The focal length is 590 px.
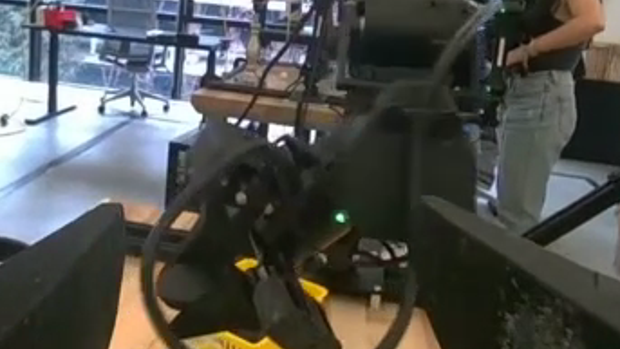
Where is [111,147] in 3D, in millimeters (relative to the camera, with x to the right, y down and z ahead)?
(-1424, -189, 4037)

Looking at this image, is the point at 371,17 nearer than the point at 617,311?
No

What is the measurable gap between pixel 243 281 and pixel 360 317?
16.35 inches

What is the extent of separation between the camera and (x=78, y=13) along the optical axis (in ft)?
14.57

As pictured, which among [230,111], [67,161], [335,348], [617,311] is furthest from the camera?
[67,161]

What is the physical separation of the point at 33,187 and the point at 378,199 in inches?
130.47

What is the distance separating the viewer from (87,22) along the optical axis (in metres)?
4.60

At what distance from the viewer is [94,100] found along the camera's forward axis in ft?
16.13

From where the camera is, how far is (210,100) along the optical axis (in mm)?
2052

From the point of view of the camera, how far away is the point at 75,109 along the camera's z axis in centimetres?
485.4

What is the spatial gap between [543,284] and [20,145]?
4.27m

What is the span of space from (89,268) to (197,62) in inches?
187.56

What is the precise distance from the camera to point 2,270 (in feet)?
0.23

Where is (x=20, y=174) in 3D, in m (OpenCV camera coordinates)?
(-1.741, 0.009, 3.325)

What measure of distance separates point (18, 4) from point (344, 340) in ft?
16.28

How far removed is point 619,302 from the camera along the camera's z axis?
0.07 m

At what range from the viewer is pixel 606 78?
426.3 centimetres

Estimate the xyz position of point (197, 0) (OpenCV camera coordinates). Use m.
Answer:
(-0.908, -1.402, 4.569)

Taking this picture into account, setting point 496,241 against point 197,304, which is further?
point 197,304

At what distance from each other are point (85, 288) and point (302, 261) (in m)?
0.30

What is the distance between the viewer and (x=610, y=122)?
168.74 inches

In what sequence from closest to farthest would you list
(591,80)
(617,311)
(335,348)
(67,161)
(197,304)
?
(617,311) < (335,348) < (197,304) < (67,161) < (591,80)

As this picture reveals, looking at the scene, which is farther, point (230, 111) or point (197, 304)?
point (230, 111)
